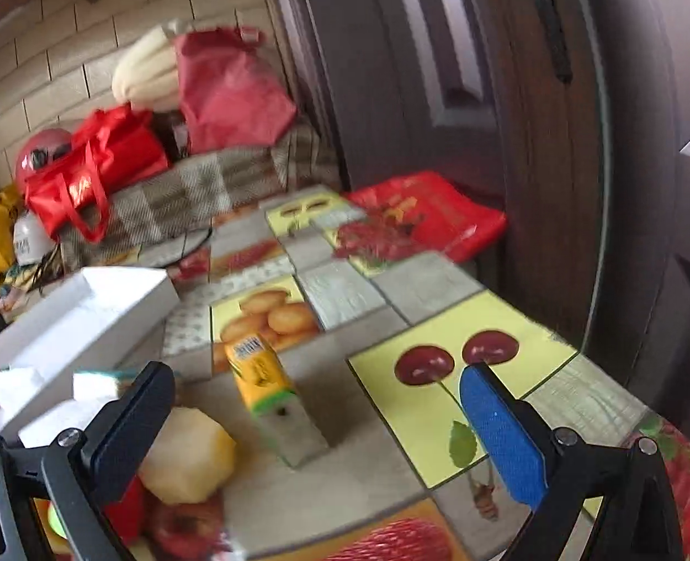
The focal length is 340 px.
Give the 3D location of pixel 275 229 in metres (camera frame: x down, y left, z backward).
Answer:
(-0.079, 0.107, -0.514)

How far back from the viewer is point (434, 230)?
62.1 cm

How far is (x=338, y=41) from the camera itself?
646mm

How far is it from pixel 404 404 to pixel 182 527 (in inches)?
5.92

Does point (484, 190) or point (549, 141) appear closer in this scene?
point (549, 141)

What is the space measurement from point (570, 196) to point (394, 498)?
0.326 meters

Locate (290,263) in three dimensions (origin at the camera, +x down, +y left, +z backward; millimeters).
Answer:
(-20, 64, -399)

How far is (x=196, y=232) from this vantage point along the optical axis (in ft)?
2.031

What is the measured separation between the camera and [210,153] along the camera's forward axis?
2.299 ft

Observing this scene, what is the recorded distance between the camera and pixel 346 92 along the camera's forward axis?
0.704 metres

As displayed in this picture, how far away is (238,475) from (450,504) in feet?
0.389

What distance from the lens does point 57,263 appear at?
71.2cm

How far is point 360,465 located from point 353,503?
2.4cm

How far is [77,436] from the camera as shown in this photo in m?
0.059

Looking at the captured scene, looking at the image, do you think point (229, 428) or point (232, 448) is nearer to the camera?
point (232, 448)

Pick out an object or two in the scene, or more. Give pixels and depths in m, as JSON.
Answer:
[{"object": "yellow juice carton", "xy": [266, 382], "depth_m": 0.160}, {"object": "pale yellow sponge ball", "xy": [189, 454], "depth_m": 0.157}, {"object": "dark door", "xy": [431, 57], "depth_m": 0.576}]

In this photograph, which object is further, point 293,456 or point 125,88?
point 125,88

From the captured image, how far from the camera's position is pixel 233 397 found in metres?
0.230
